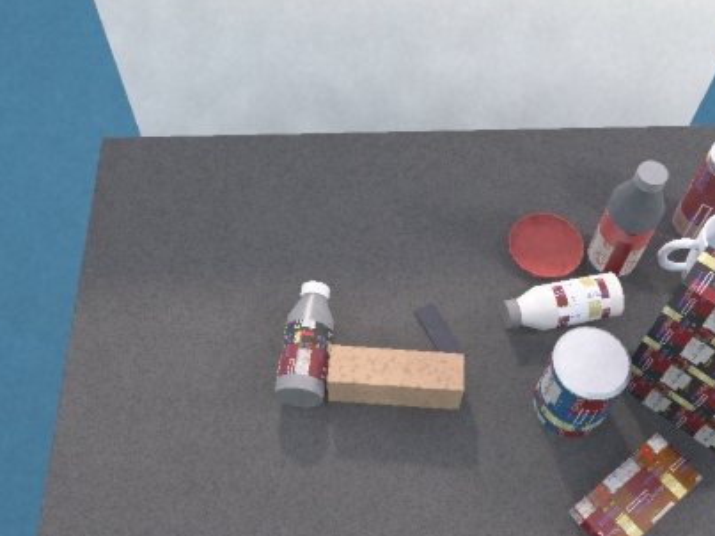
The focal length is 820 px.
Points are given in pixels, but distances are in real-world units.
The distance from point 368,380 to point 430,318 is 12.5 centimeters.
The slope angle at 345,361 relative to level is 0°.
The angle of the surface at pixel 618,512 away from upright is 90°.
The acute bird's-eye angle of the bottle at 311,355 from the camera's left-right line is 84°.
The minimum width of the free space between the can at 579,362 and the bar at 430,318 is 8.1 centimeters.
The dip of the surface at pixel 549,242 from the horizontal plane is 0°.
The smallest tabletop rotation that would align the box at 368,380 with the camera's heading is 85°.
